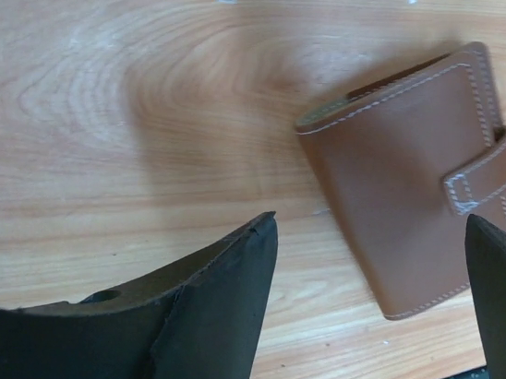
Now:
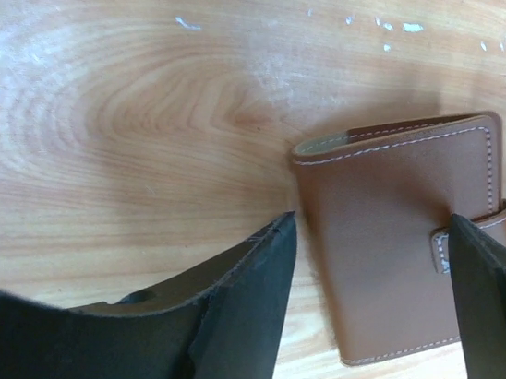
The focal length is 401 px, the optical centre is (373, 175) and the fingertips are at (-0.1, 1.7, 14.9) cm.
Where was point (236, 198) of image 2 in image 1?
[283, 157]
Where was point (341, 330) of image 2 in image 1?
[376, 288]
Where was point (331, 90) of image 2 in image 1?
[361, 48]
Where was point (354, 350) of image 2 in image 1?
[392, 306]
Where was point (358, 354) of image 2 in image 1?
[398, 309]
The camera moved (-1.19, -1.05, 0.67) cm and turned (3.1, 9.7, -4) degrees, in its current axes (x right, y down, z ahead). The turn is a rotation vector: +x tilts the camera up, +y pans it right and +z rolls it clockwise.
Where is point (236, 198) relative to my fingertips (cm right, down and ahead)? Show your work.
Same point in image 1: (283, 157)
Lens distortion: small
Corrected for the turn = (283, 157) rotated by (-3.1, -9.7, 4) degrees = (209, 169)
Disparity in y = 169 - 198 = -29 px
Pixels from centre = 169 - 175 = -6 px
Depth = (focal length × move down - pixels from centre × move ahead) / disparity = (401 × (-1.05) - (-6) × 0.67) / (-29) = (-421.05 - (-4.02)) / (-29) = -417.03 / (-29) = 14.4 cm
Right of the camera = (x - centre x) × depth / focal length = (236 - 373) × 14.4 / 401 = -4.9 cm
Down from the camera = (y - centre y) × depth / focal length = (198 - 175) × 14.4 / 401 = 0.8 cm
Offset = (right, down, depth) - fingertips = (-4.9, 0.8, 14.4) - (-0.1, 1.7, 14.9) = (-4.8, -0.9, -0.5) cm
Would the fingertips close on that exact spot? maybe
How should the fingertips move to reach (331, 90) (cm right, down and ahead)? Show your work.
Same point in image 1: (361, 48)
Lens distortion: small
Corrected for the turn = (361, 48) rotated by (-3.1, -9.7, 4) degrees = (301, 67)
Disparity in x = 301 - 331 = -30 px
Pixels from centre = 301 - 373 = -72 px
Depth = (focal length × move right - pixels from centre × move ahead) / disparity = (401 × (-1.19) - (-72) × 0.67) / (-30) = (-477.19 - (-48.24)) / (-30) = -428.95 / (-30) = 14.3 cm
Right of the camera = (x - centre x) × depth / focal length = (331 - 373) × 14.3 / 401 = -1.5 cm
Down from the camera = (y - centre y) × depth / focal length = (90 - 175) × 14.3 / 401 = -3.0 cm
Offset = (right, down, depth) - fingertips = (-1.5, -3.0, 14.3) - (-0.1, 1.7, 14.9) = (-1.4, -4.7, -0.6) cm
Would the fingertips close on that exact spot? no
